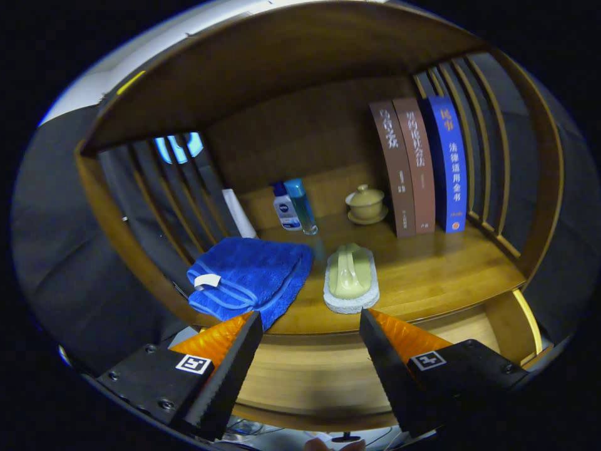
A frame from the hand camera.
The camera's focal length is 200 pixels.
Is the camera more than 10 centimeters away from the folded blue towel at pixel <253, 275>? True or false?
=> True
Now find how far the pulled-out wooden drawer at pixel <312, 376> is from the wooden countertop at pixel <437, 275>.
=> About 22.5 centimeters
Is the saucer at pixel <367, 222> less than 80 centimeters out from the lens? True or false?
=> True
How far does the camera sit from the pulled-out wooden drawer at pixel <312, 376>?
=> About 19.0 centimeters
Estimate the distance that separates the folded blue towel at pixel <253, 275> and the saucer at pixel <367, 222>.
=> About 25.0 centimeters
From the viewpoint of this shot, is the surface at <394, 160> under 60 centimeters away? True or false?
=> True
